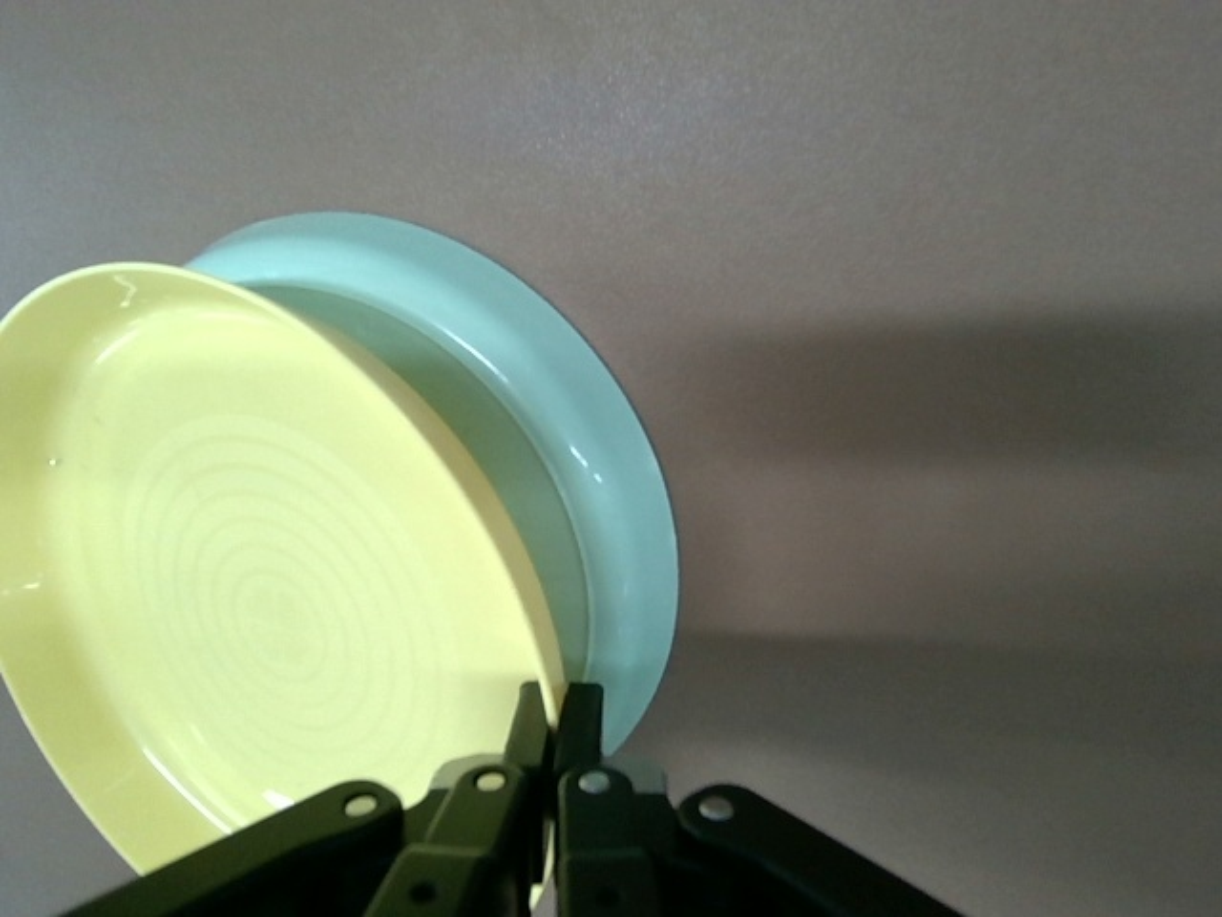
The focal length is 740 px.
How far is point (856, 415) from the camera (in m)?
0.163
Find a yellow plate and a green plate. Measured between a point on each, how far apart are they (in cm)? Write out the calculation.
Yellow plate: pixel (251, 575), depth ≈ 19.8 cm
Green plate: pixel (575, 461), depth ≈ 18.0 cm
Gap in the image plane ≈ 9.4 cm
Depth gap = 19.8 − 18.0 = 1.8 cm
Straight-line distance = √(gap in the image plane² + depth gap²) = √(9.4² + 1.8²) = 9.6 cm
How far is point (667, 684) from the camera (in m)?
0.195
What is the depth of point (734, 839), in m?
0.102
